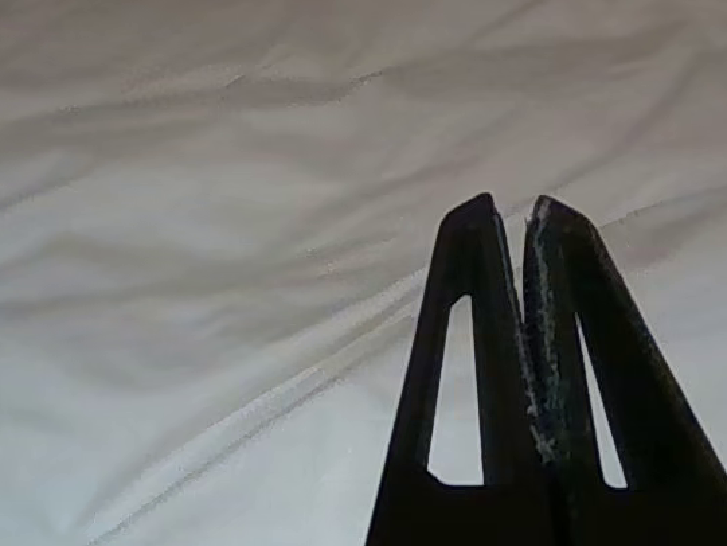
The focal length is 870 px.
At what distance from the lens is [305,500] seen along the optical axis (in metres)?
0.398

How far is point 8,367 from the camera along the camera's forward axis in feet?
1.457

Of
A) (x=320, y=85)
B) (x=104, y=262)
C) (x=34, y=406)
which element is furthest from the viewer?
(x=320, y=85)

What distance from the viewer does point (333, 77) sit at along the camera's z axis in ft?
2.369

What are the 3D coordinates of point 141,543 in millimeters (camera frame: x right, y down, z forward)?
(-98, 120, 399)

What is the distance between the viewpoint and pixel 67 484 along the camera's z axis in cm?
41.5

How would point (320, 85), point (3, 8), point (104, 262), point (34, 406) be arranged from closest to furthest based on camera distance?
point (34, 406), point (104, 262), point (320, 85), point (3, 8)

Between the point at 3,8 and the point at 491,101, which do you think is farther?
the point at 3,8

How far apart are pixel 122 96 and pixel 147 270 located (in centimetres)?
23.1

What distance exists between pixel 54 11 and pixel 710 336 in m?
0.721

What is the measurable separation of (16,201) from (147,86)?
0.573 feet

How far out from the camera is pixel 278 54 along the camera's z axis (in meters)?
0.749

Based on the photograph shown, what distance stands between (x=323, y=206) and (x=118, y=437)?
0.725 feet

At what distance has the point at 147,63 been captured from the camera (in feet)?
2.500

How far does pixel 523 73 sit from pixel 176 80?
0.941ft

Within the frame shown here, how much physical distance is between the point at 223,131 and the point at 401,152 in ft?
0.417

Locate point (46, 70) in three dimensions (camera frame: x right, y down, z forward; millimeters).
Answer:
(-272, -175, 775)

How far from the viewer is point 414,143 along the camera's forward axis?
0.614 m

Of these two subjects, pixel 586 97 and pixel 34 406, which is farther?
pixel 586 97

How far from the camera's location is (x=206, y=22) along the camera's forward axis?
813 millimetres

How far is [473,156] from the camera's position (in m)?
0.587

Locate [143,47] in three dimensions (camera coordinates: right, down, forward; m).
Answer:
(-0.193, -0.200, 0.787)

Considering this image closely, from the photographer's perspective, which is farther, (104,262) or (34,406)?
(104,262)
